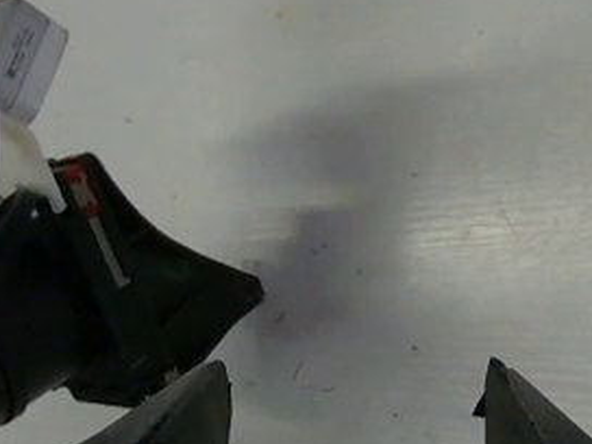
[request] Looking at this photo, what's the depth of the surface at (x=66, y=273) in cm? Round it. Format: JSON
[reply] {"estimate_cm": 32}
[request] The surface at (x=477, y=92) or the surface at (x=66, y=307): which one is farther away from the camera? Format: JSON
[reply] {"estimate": "surface at (x=477, y=92)"}
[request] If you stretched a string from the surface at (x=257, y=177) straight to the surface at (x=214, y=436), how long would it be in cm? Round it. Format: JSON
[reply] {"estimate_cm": 31}
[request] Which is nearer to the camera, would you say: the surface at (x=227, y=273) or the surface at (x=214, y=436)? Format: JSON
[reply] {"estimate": "surface at (x=214, y=436)"}
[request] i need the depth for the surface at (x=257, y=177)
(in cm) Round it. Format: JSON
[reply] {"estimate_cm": 43}
